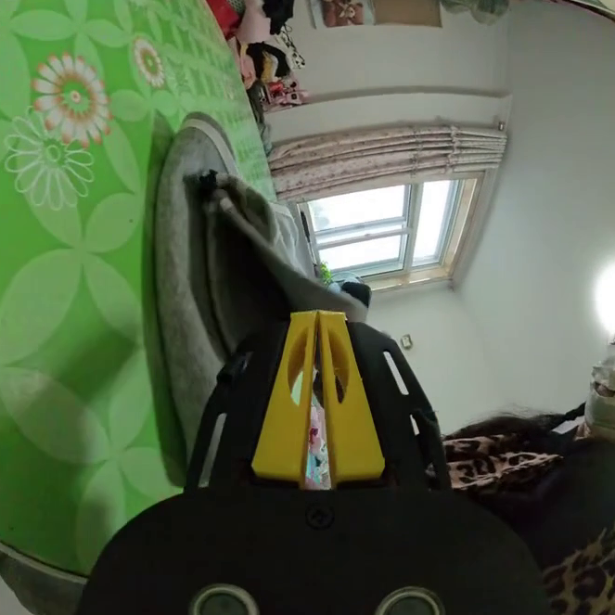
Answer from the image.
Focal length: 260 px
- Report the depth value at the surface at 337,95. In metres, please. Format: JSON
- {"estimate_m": 2.050}
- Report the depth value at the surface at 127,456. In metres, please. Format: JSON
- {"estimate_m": 0.129}
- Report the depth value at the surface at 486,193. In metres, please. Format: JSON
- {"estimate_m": 2.880}
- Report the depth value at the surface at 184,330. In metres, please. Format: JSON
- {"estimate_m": 0.193}
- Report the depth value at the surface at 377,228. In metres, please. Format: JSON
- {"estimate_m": 3.802}
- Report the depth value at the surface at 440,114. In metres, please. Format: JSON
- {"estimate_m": 2.090}
